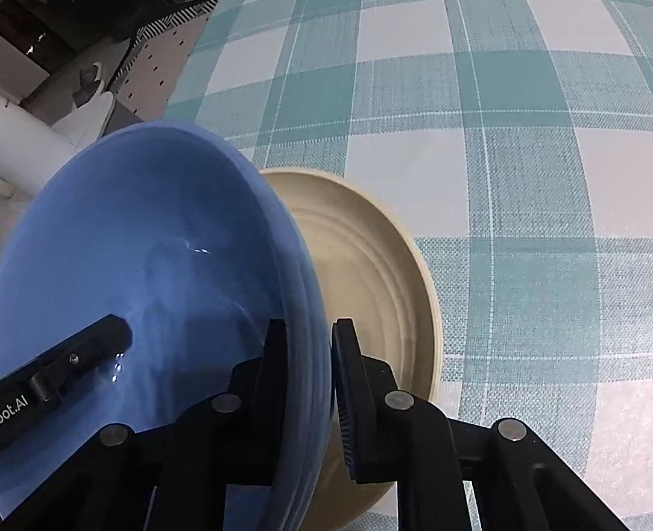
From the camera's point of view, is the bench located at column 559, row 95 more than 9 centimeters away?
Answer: Yes.
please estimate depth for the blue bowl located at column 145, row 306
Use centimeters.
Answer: 17.4
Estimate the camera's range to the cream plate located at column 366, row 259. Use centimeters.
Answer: 17.7
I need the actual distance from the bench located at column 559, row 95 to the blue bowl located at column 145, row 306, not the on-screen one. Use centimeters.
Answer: 28.1
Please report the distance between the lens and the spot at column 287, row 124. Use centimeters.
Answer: 26.0
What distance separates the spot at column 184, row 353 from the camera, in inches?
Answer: 6.7
